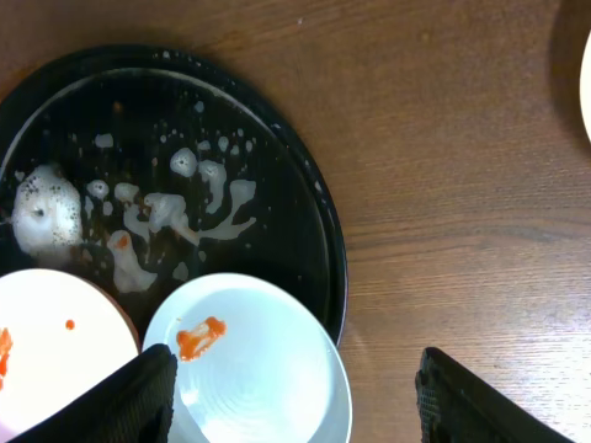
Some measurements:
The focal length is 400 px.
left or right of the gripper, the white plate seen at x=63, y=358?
My answer: left.
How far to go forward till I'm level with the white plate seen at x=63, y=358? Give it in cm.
About 21.9 centimeters along the axis.
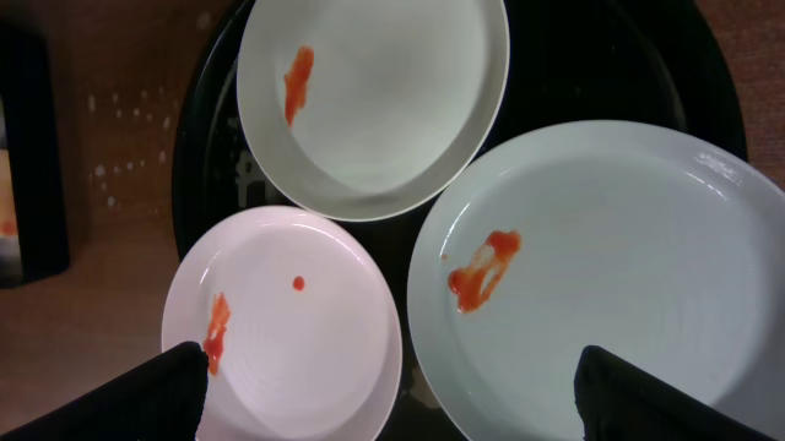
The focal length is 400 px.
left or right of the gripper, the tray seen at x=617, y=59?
My answer: right.
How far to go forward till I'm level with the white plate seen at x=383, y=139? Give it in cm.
About 19.1 centimeters along the axis.
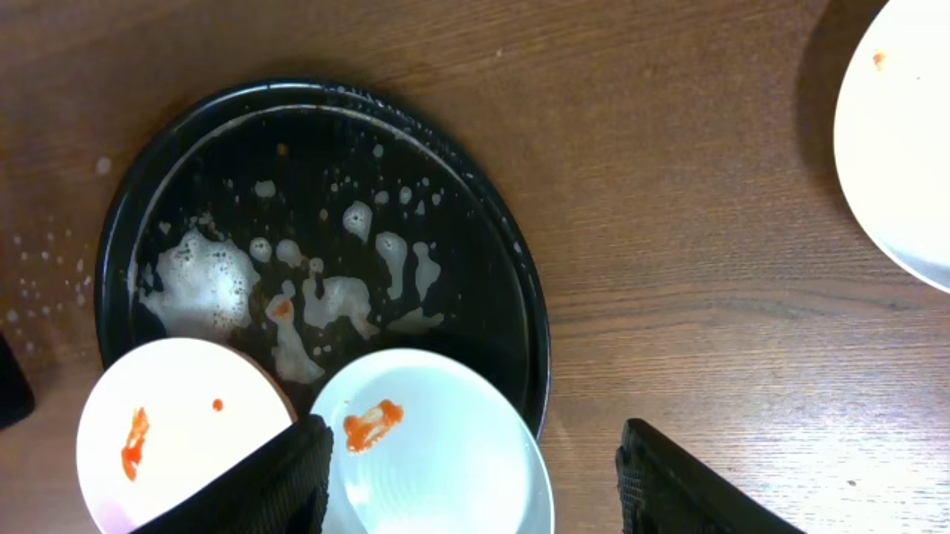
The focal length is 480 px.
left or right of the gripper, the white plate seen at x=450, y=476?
My answer: left.
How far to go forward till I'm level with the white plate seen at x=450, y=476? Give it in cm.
About 16.8 centimeters along the axis.
